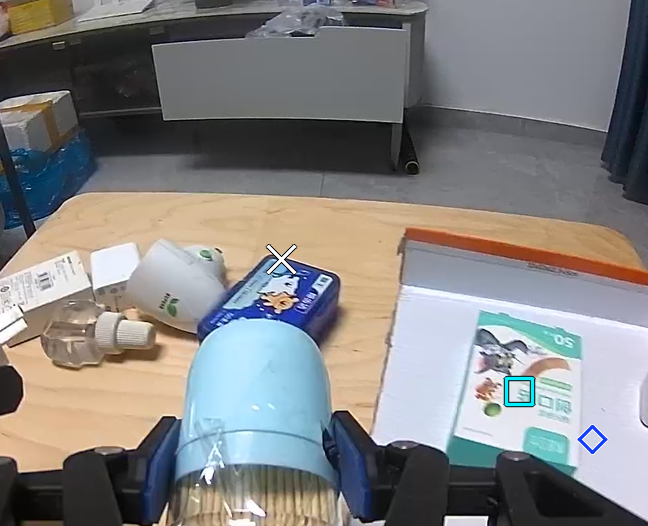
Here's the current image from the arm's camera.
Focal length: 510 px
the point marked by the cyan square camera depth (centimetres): 25.1
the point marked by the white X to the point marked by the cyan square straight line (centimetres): 17.6
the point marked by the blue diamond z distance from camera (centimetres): 25.9
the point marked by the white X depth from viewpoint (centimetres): 34.4
